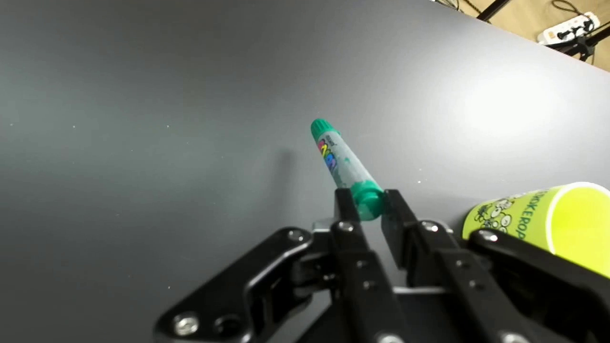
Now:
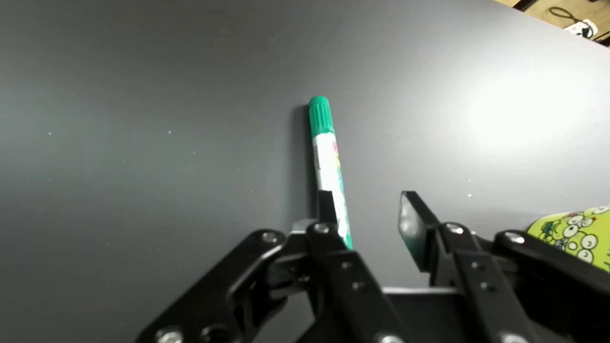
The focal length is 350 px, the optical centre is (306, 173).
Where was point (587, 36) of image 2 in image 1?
[588, 30]
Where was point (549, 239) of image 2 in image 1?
[481, 219]
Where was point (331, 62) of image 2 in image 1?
[306, 68]
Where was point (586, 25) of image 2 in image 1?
[587, 18]
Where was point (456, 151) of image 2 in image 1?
[410, 144]
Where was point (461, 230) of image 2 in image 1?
on the gripper
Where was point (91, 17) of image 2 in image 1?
[109, 30]
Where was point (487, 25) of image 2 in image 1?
[448, 35]
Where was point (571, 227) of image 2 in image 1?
[497, 209]
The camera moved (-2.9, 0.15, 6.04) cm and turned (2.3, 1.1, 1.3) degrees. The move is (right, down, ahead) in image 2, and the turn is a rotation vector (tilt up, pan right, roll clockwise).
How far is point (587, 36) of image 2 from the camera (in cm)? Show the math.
Match in image 1: (588, 30)
Lens distortion: small
Corrected for the turn = (588, 30) rotated by (-2.3, -1.1, -1.3) degrees = (570, 42)
Shift in x = 570 - 587 = -17 px
Pixels from centre = 570 - 306 = 264 px
Depth = (focal length · move right - pixels from centre · move ahead) / shift = (350 · (-2.9) - 264 · 6.04) / (-17) = (-1015 - 1594.56) / (-17) = -2609.56 / (-17) = 153.5 cm
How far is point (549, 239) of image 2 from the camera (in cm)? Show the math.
Match in image 1: (481, 219)
Lens distortion: small
Corrected for the turn = (481, 219) rotated by (-2.3, -1.1, -1.3) degrees = (475, 229)
Shift in x = 475 - 549 = -74 px
Pixels from centre = 475 - 306 = 169 px
Depth = (focal length · move right - pixels from centre · move ahead) / shift = (350 · (-2.9) - 169 · 6.04) / (-74) = (-1015 - 1020.76) / (-74) = -2035.76 / (-74) = 27.5 cm
